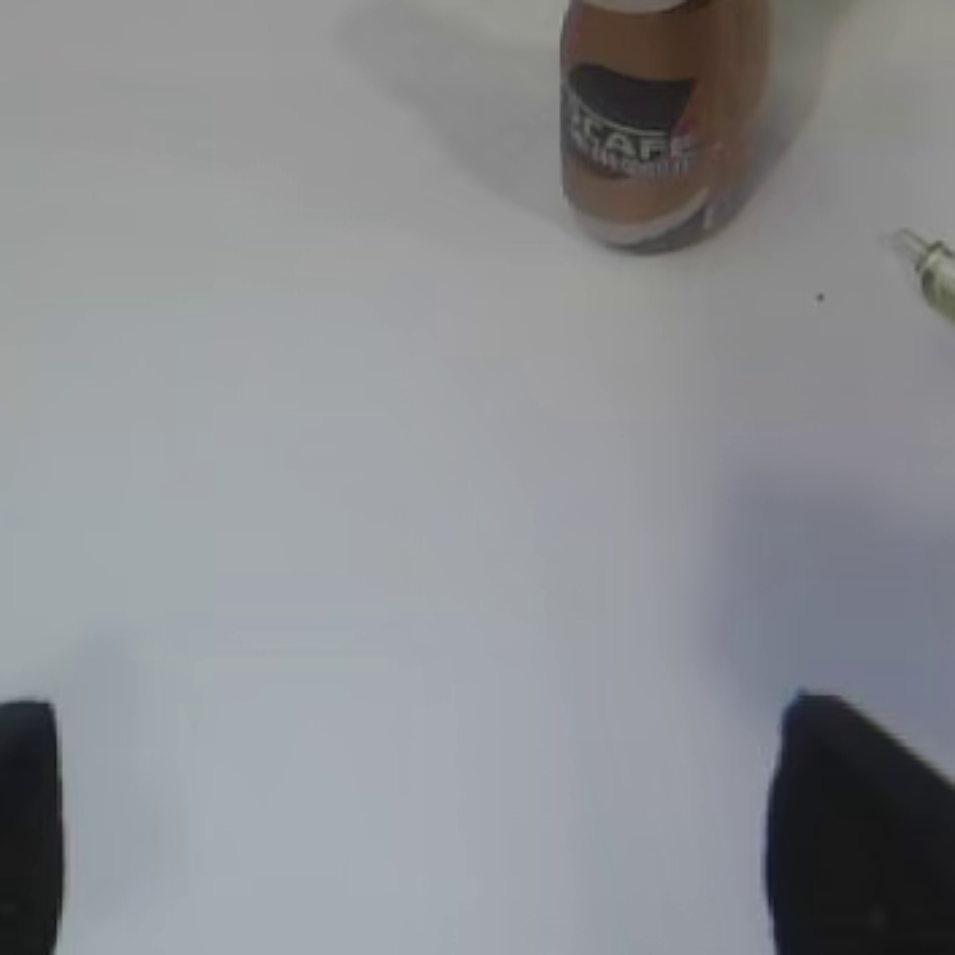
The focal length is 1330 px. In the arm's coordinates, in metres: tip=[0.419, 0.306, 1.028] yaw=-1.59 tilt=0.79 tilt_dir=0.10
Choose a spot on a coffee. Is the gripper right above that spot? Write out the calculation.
Coffee: pixel (664, 66)
Where the gripper would land: (505, 950)
Error right in the image ≈ 0.049 m
Error up in the image ≈ 0.212 m
Image right, in the arm's axes = (cos(yaw), sin(yaw)) = (cos(-1.59), sin(-1.59)) = (-0.019, -1.000)
Image up, in the arm's axes = (-sin(yaw), cos(yaw)) = (1.000, -0.019)
Move = error right * image right + error up * image up = 0.049 * (-0.019, -1.000) + 0.212 * (1.000, -0.019) = (0.211, -0.053) m
New position = tip + move = (0.419, 0.306) + (0.211, -0.053) = (0.630, 0.253) m
Length of the move = sqrt(0.211^2 + (-0.053)^2) = 0.218 m
Lined up (within 0.02 m)? 0.218 >= 0.02, so no
